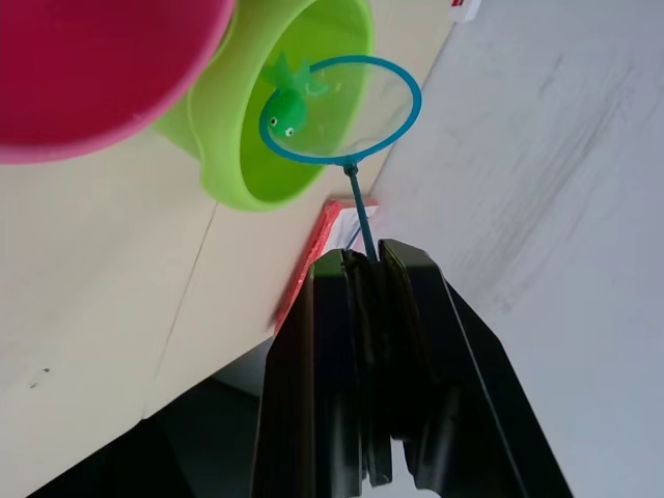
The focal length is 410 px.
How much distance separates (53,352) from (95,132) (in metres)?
0.22

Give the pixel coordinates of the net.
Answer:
(341, 109)

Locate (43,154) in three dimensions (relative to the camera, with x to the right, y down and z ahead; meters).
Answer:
(-0.079, -0.025, 0.111)

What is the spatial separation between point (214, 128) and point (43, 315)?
17.8cm

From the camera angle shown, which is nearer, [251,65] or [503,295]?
[251,65]

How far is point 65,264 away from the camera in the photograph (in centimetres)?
24.4

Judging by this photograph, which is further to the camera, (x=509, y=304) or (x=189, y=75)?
(x=509, y=304)

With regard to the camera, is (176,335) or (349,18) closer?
(349,18)

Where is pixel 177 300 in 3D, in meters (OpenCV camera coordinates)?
(-0.139, 0.050, 0.371)

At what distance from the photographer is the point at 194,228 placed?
0.33 metres

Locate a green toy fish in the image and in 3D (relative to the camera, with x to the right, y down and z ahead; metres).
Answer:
[282, 109], at (-0.020, -0.059, 0.176)

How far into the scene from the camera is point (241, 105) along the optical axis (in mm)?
171

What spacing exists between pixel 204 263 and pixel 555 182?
20.31 inches

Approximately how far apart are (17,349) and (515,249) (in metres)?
0.62

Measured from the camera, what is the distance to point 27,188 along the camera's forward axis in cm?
19.8

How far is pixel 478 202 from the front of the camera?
652mm

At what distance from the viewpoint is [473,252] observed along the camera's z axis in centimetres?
66.5

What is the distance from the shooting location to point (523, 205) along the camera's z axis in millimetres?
622

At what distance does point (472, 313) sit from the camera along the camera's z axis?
0.07 m
